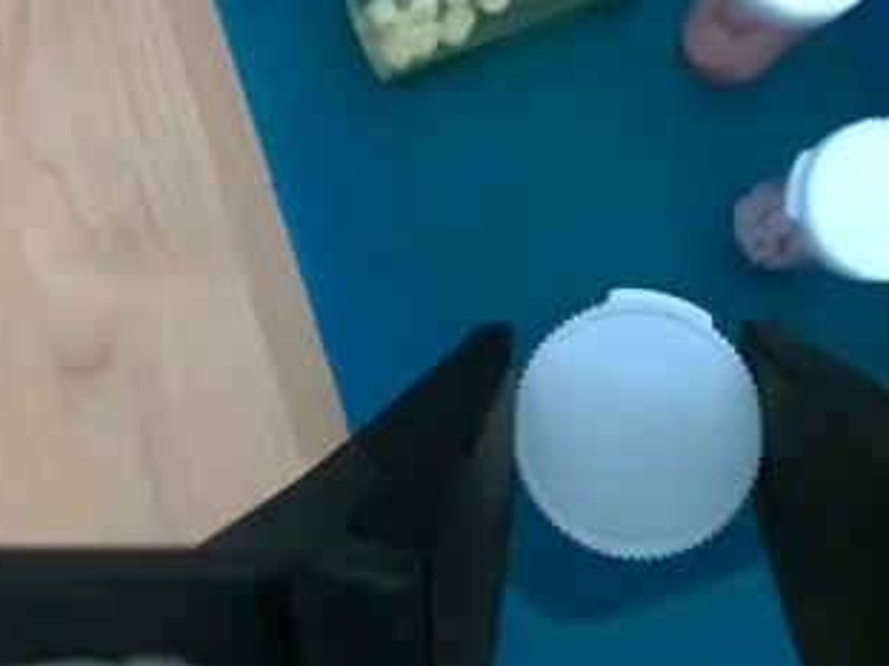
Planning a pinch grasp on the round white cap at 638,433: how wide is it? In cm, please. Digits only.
2.6

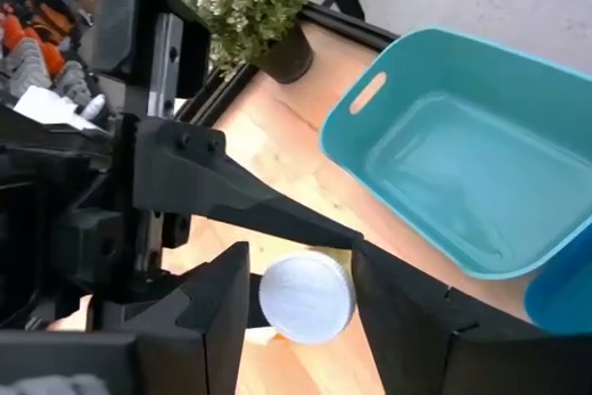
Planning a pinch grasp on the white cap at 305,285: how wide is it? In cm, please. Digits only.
2.6

